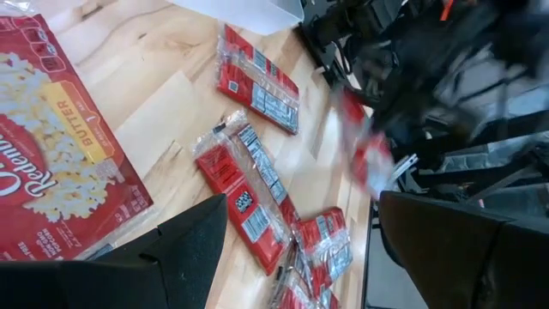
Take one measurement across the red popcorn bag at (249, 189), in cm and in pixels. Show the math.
Real span ≈ 17.8 cm
Endpoints: (215, 129), (284, 250)
Span in pixels = sqrt((284 - 215)^2 + (250 - 129)^2) = 139 px
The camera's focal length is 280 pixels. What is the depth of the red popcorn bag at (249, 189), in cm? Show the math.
Distance from the camera = focal length * real span / span in pixels = 280 * 17.8 / 139 = 35.9 cm
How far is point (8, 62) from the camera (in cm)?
18.3
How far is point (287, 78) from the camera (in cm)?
48.9
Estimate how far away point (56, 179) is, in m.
0.19
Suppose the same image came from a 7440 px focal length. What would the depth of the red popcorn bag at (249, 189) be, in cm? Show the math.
Distance from the camera = focal length * real span / span in pixels = 7440 * 17.8 / 139 = 952.7 cm
